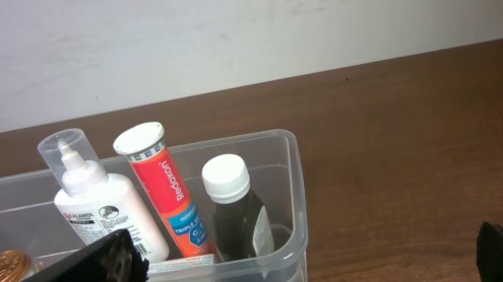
Looking at this photo, what's the depth of the container at x=16, y=219 (cm)? A rough figure will do.
31 centimeters

If the hand keeps moving straight where it points, how far until the fingertips are level with the dark labelled bottle at x=242, y=225 (cm)? A rough figure will do.
11 centimeters

sideways offset the white bottle at x=98, y=202 vs gripper
In cm, please. A rough figure will do.
Left by 15 centimeters

The container at x=16, y=219 right of the gripper? Return a boolean.
False

Give the lateral move that would center the gripper on the dark labelled bottle at x=242, y=225. In cm, please. A rough figure will do.
Left by 4 centimeters

